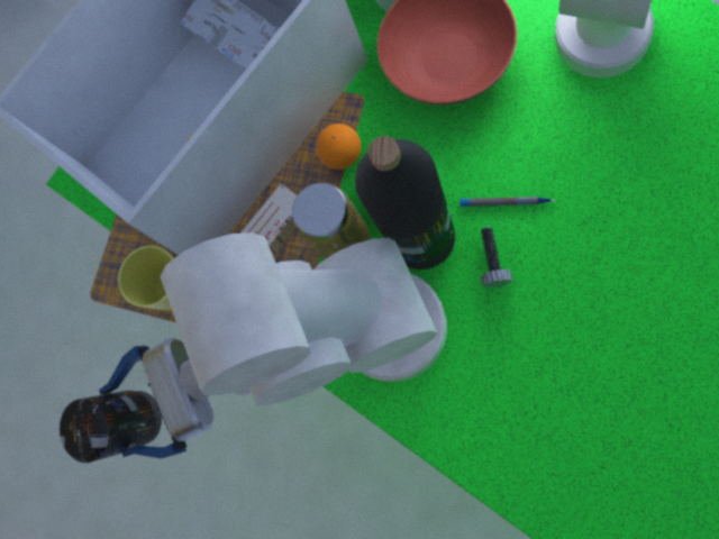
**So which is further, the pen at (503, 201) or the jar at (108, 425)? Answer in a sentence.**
The pen is more distant.

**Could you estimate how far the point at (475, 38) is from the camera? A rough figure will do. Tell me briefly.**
Maybe 115 centimeters.

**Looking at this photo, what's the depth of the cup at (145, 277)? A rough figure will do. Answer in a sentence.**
That's 112 centimeters.

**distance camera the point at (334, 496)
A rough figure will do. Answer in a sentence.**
The depth is 172 centimeters.

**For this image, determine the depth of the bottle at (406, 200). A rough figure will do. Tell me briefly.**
Roughly 85 centimeters.

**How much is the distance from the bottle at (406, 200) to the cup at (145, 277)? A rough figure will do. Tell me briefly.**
About 44 centimeters.

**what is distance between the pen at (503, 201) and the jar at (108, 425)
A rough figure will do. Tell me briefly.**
roughly 56 centimeters

